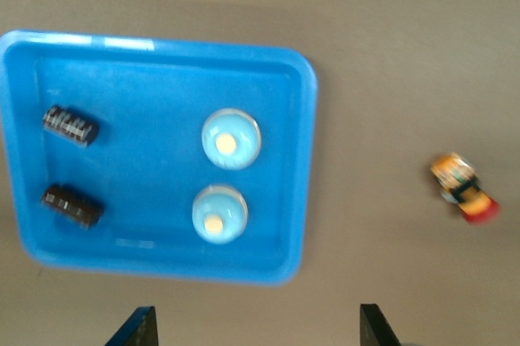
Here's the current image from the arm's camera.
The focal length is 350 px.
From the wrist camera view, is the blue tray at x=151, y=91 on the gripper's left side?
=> Yes.
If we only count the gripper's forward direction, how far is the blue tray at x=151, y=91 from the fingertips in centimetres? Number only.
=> 23.7
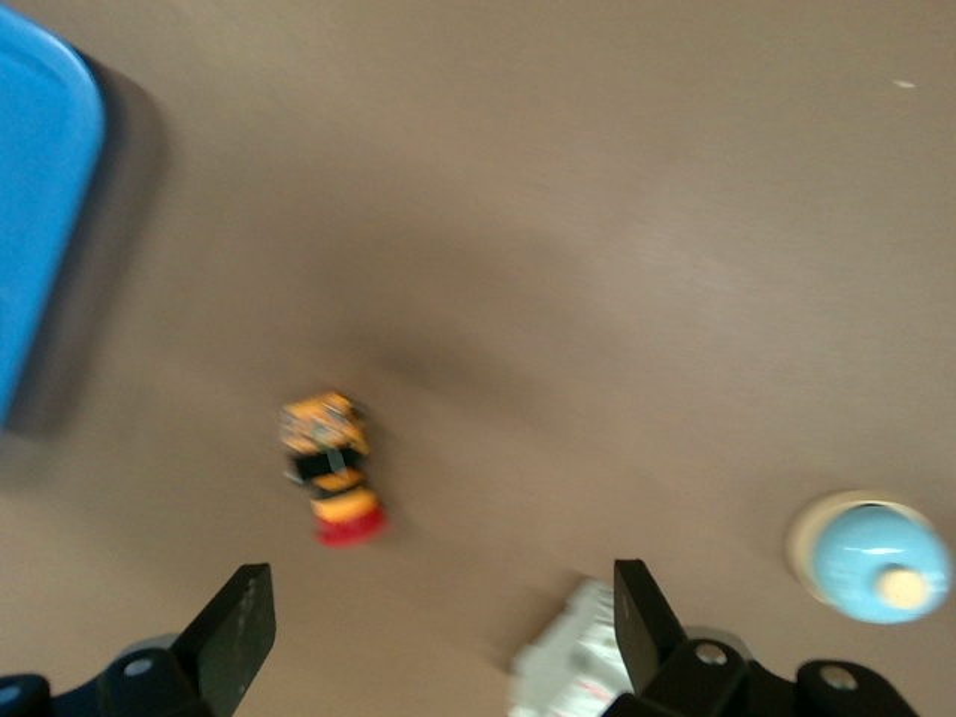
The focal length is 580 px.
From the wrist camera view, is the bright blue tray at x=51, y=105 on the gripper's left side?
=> Yes.
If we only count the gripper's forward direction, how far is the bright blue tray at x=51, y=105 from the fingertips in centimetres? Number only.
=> 16.3
